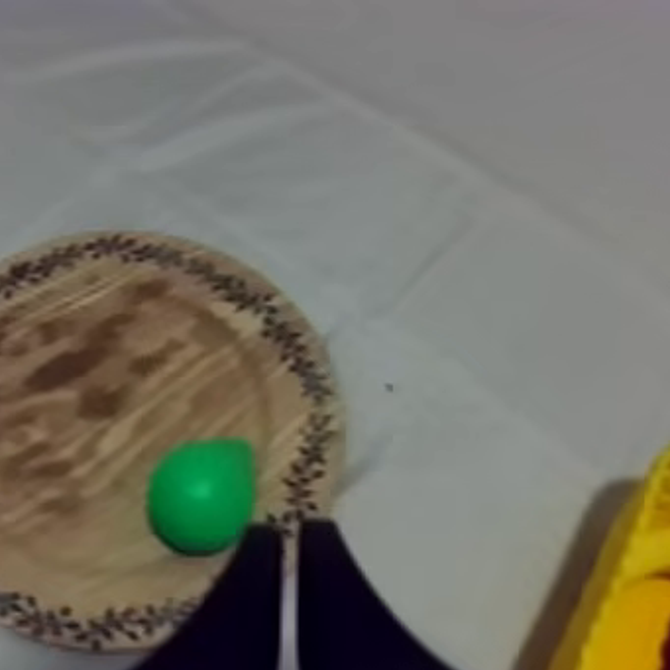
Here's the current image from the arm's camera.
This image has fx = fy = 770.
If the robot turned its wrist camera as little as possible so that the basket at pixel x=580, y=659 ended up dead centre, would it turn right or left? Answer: Right
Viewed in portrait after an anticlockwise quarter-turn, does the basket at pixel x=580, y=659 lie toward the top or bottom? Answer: Top
